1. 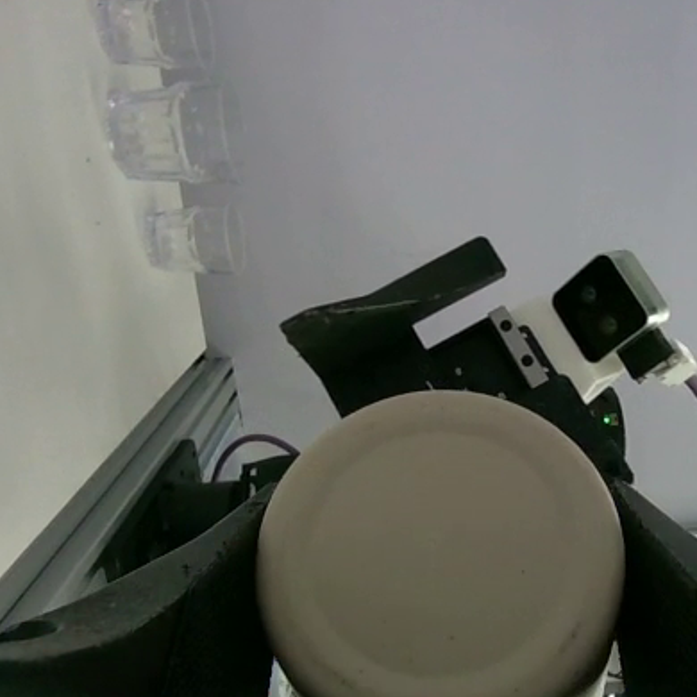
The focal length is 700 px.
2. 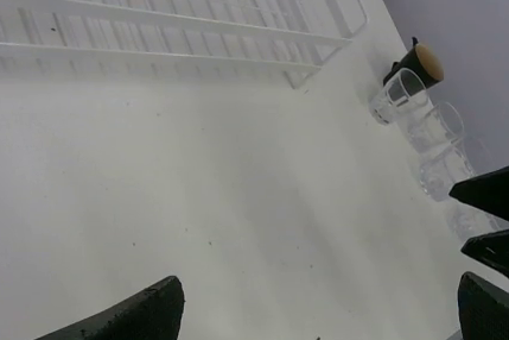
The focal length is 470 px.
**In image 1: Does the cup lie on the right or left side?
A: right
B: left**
B: left

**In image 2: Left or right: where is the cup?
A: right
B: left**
A: right

